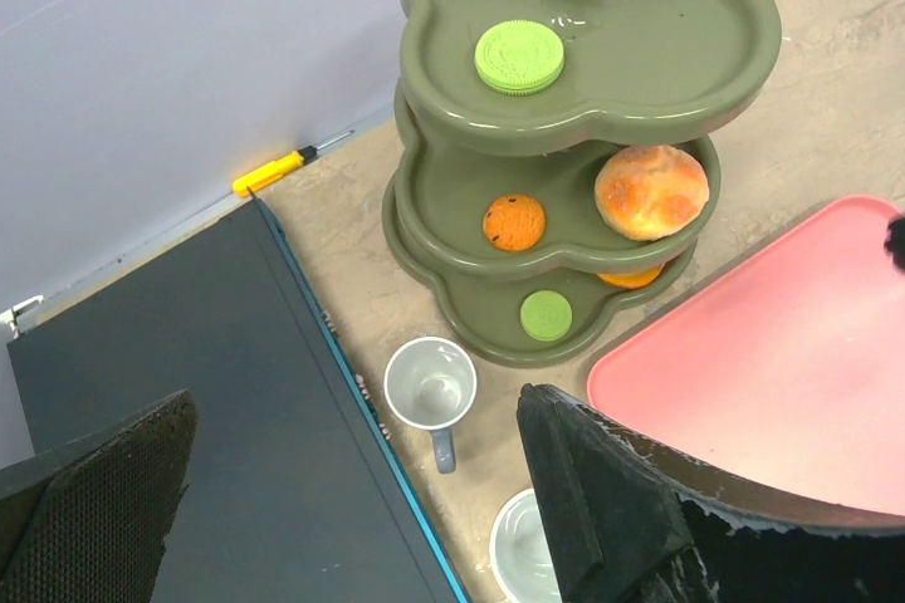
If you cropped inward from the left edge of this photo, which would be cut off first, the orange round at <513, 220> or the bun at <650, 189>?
The orange round.

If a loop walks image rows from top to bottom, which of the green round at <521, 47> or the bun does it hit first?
The green round.

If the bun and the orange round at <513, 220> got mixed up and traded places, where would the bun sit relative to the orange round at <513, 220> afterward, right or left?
Left.

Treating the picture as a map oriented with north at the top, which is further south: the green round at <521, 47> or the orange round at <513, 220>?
The orange round.

